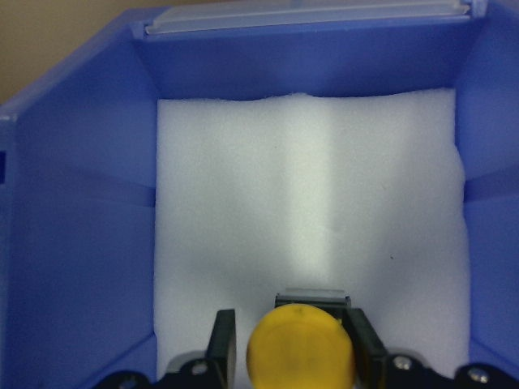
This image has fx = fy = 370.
In the eye-in-hand camera, how far vertically is the yellow-capped push button from the gripper's approach line? (in cm)
0.2 cm down.
To get my fingers lined up with the yellow-capped push button, which way and how far do I move sideways? (in cm)
Something like 0.4 cm right.
